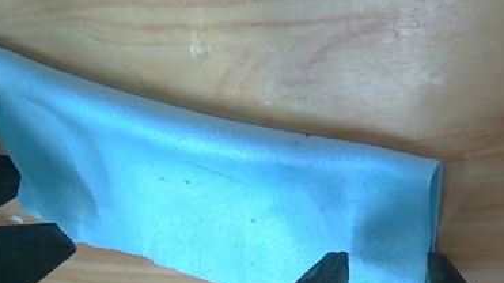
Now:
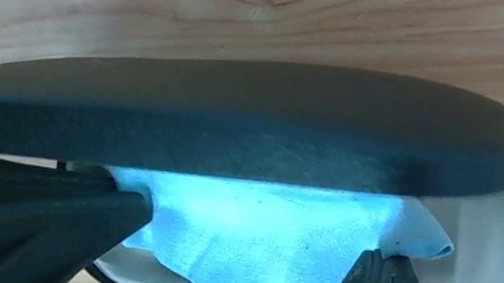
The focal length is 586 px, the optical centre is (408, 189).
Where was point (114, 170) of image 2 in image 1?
out of view
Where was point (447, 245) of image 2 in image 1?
moved
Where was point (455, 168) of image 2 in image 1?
moved
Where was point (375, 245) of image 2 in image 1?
moved
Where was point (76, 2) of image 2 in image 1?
out of view
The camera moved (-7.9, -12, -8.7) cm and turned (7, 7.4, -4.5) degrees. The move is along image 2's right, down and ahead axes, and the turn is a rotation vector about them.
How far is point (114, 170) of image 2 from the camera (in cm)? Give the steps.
Same point in image 1: out of view, so can't triangulate
Estimated depth ≈ 18.6 cm
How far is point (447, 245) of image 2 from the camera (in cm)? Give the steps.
Same point in image 1: it moved, so can't triangulate
Estimated depth ≈ 14.9 cm
